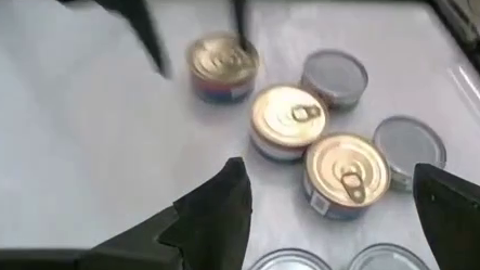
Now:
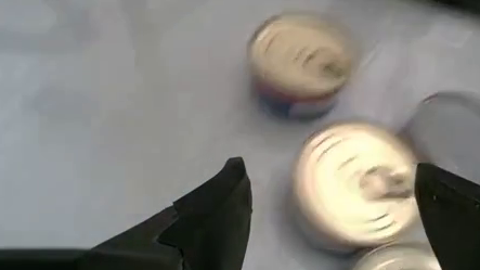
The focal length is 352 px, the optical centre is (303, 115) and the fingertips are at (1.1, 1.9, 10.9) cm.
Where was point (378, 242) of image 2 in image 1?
[312, 139]
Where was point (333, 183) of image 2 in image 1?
[277, 122]
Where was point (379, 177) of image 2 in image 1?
[302, 109]
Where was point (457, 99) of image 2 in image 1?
[326, 54]
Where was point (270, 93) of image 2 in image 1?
[212, 90]
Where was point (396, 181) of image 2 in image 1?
[309, 108]
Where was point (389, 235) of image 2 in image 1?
[317, 134]
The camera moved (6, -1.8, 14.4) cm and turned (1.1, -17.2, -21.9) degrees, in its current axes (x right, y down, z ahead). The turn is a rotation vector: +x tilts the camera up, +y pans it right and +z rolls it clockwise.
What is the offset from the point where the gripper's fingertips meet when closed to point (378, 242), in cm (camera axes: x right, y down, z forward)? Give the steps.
Same point in image 1: (312, 139)
Lens distortion: small
With the camera's turn undone = (312, 139) rotated by (-1.1, 17.2, 21.9) degrees = (408, 170)
Parallax in y = 170 - 242 = -72 px
Pixels from centre = 170 - 115 = 55 px
Depth = (focal length * move down - pixels from centre * move ahead) / parallax = (352 * (-1.8) - 55 * 14.4) / (-72) = (-633.6 - 792) / (-72) = -1425.6 / (-72) = 19.8 cm
Right of the camera = (x - centre x) * depth / focal length = (378 - 303) * 19.8 / 352 = 4.2 cm
Down from the camera = (y - centre y) * depth / focal length = (242 - 115) * 19.8 / 352 = 7.1 cm
Offset = (right, down, depth) - fingertips = (4.2, 7.1, 19.8) - (1.1, 1.9, 10.9) = (3.1, 5.2, 8.9) cm
Is that point where the fingertips would close? no
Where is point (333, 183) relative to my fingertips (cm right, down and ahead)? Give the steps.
Same point in image 1: (277, 122)
Lens distortion: small
With the camera's turn undone = (277, 122) rotated by (-1.1, 17.2, 21.9) degrees = (379, 139)
Parallax in x = 379 - 333 = 46 px
Pixels from centre = 379 - 303 = 76 px
Depth = (focal length * move right - pixels from centre * move ahead) / parallax = (352 * 6 - 76 * 14.4) / 46 = (2112 - 1094.4) / 46 = 1017.6 / 46 = 22.1 cm
Right of the camera = (x - centre x) * depth / focal length = (333 - 303) * 22.1 / 352 = 1.9 cm
Down from the camera = (y - centre y) * depth / focal length = (183 - 115) * 22.1 / 352 = 4.3 cm
Offset = (right, down, depth) - fingertips = (1.9, 4.3, 22.1) - (1.1, 1.9, 10.9) = (0.8, 2.4, 11.2) cm
Is that point where the fingertips would close? no
